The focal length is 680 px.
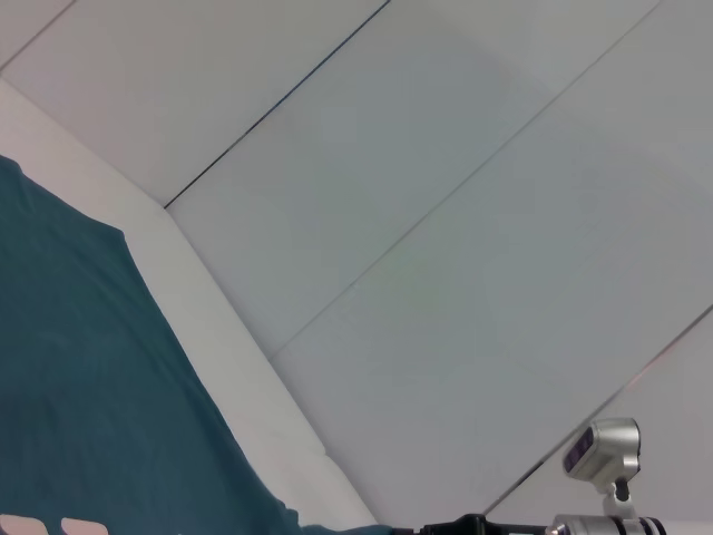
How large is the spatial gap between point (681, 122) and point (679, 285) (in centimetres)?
24.7

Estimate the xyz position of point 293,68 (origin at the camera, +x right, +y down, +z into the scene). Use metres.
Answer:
(-0.100, -0.363, 1.215)

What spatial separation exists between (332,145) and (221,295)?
32.3 centimetres

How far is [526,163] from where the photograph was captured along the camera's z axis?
1.034m

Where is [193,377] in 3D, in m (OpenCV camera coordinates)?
(-0.160, 0.108, 0.695)

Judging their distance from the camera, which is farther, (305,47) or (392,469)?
(305,47)

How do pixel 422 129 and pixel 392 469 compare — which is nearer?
pixel 392 469

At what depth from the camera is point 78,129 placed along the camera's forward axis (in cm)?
106.0

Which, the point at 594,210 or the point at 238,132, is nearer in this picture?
the point at 594,210

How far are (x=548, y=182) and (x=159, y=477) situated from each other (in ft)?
2.401

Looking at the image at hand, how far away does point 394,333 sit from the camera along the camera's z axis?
101.1 cm

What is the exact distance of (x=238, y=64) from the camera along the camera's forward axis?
114.9cm

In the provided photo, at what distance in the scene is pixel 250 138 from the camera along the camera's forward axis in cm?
124.5

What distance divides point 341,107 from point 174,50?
0.296 m

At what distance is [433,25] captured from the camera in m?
1.190

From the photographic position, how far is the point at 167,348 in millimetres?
695

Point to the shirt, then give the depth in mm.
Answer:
(88, 425), 454 mm

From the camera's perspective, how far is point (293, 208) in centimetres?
116.5
